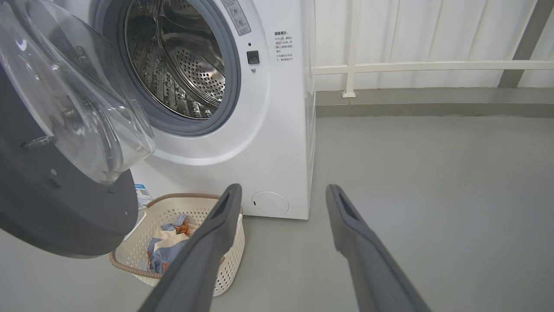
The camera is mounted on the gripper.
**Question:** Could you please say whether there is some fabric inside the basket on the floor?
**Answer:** Yes, there is.

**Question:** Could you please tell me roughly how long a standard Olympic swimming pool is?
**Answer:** About 50 metres

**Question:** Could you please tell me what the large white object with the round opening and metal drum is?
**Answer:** It is a front-loading washing machine.

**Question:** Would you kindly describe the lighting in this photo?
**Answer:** The scene is lit by soft, fairly even light without harsh shadows.

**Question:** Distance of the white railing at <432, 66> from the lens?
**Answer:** approximately 40.3 in

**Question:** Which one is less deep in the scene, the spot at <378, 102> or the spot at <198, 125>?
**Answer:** the spot at <198, 125>

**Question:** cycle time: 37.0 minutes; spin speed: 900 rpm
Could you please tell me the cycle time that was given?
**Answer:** 37.0 minutes

